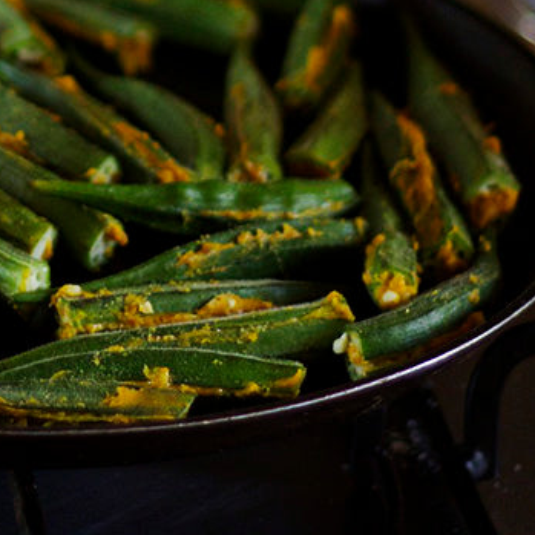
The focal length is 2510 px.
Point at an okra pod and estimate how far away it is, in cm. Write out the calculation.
Position in the image: (210, 201)
Opposite edges: (36, 186), (354, 201)
Size in pixels = sqrt((354 - 36)^2 + (201 - 186)^2) = 318 px
Real size: about 9.1 cm
Depth = focal length * real size / size in pixels = 2510 * 9.1 / 318 = 71.8 cm
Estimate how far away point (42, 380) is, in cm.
65.5
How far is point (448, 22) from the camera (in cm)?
81.7
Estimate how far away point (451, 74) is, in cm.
81.0
